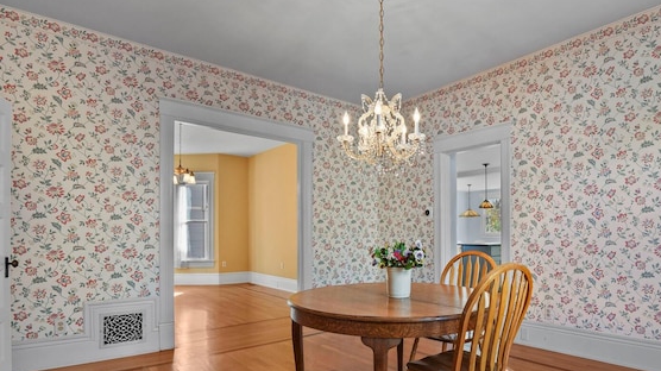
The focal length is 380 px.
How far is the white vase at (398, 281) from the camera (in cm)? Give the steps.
Endpoints: (399, 267), (399, 299)
Physical span ≈ 17.9 cm
Apparent span = 299 − 267 = 32 px
Distance = focal length × physical span / apparent span = 380 × 17.9 / 32 = 212.6 cm
